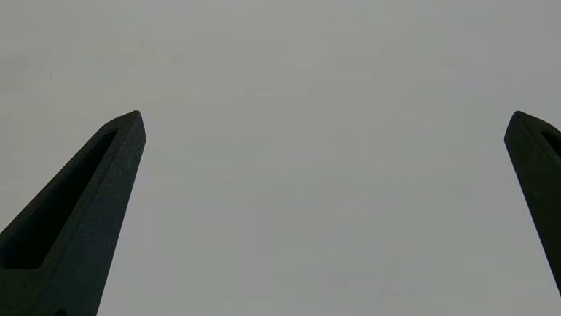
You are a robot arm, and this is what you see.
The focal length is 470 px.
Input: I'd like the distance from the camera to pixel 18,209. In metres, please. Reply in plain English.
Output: In camera coordinates, pixel 18,209 has a depth of 0.314 metres.
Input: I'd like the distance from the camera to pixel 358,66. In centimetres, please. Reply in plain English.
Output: Seen from the camera, pixel 358,66 lies at a depth of 40.6 centimetres.
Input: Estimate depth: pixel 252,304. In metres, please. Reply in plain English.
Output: The distance from the camera to pixel 252,304 is 0.257 metres.
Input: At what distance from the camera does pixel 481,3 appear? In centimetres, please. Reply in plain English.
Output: The z-distance from the camera to pixel 481,3 is 47.3 centimetres.
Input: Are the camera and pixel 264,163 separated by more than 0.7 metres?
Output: No.
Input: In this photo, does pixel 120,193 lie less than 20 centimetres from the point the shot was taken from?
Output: Yes.
